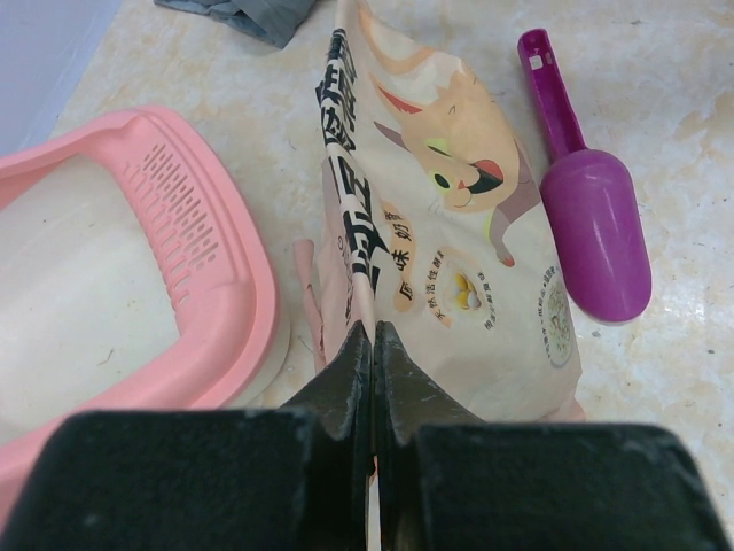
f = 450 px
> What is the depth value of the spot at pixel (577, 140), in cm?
31
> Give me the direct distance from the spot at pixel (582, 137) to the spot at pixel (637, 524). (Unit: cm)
33
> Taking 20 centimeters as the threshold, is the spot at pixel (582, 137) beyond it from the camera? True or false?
True.
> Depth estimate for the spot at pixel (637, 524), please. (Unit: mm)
29
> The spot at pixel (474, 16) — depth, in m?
0.41
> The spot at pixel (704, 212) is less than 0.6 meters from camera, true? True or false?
True.
